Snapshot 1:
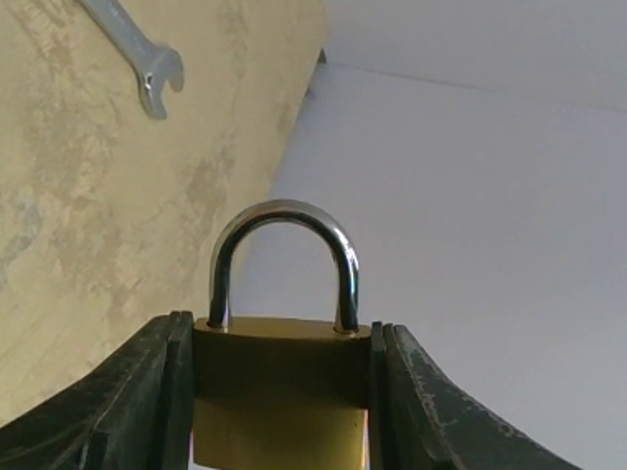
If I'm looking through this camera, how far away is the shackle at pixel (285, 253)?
79.4 centimeters
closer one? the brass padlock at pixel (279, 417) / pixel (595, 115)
the brass padlock at pixel (279, 417)
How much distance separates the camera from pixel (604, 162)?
78.9 centimeters
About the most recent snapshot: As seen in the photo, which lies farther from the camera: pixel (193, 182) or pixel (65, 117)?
pixel (193, 182)
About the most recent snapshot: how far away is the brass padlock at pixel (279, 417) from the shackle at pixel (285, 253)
64.9 centimeters
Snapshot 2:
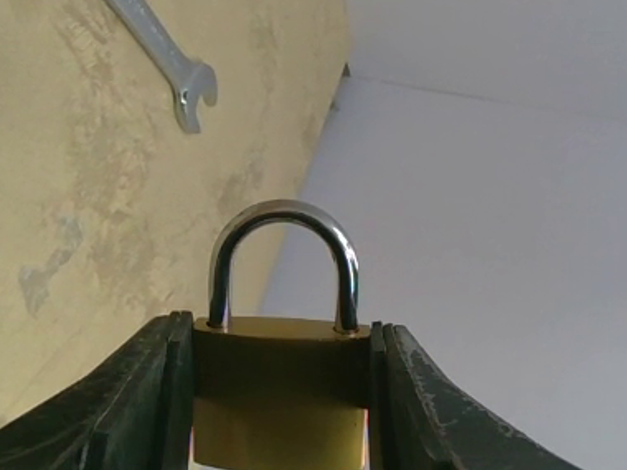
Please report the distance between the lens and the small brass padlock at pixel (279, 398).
14.4 centimeters
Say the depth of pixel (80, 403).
9.7 centimeters
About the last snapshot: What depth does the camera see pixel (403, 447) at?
9.3 centimeters
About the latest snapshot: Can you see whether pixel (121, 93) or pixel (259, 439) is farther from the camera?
pixel (121, 93)
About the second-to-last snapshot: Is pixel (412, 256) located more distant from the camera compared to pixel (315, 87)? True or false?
false
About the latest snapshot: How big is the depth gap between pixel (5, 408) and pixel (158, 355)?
26.0 centimeters
